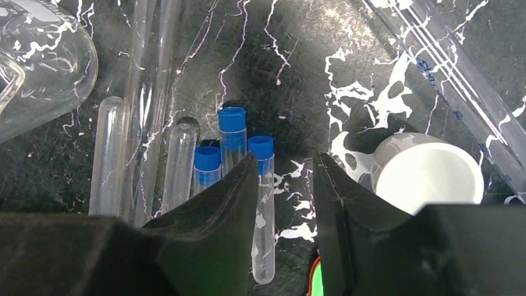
Horizontally, is the blue cap at column 207, row 154 to the left or right of the gripper in the frame?
Left.
Is the Euclidean distance from the gripper fingertips to the slim blue-capped tube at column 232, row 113 greater than 2.2in?
No.
